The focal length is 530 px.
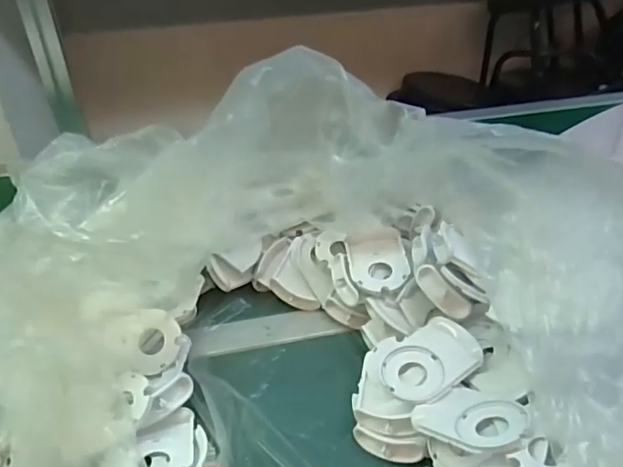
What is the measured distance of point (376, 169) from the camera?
0.557 metres

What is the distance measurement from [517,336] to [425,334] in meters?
0.092

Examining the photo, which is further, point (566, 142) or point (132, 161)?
point (132, 161)

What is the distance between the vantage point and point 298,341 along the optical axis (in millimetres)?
529

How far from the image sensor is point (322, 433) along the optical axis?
1.458ft

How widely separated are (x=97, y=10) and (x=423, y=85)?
1.091 metres

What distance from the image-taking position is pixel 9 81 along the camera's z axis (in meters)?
1.172

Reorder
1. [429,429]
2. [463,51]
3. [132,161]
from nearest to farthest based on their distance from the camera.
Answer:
[429,429] < [132,161] < [463,51]

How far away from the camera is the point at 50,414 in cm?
37.8

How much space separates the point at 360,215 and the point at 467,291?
0.156 m

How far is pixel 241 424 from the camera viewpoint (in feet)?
1.379

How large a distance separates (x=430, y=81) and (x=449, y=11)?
0.239 m

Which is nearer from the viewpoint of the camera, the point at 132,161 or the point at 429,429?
the point at 429,429

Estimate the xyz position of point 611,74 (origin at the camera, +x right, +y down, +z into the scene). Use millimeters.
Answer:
(1030, -547, 1820)

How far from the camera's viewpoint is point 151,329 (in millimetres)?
476

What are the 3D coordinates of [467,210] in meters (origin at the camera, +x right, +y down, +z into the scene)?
(0.150, -0.022, 0.509)

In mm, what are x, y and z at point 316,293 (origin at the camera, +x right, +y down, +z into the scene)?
(5, 63, 556)

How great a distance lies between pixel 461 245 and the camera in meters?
0.477

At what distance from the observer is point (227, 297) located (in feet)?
1.912

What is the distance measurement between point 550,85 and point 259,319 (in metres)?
1.796

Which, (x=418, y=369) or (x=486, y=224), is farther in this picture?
(x=486, y=224)

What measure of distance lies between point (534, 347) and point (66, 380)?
0.340m

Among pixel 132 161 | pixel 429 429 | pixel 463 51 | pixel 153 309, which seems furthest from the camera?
pixel 463 51
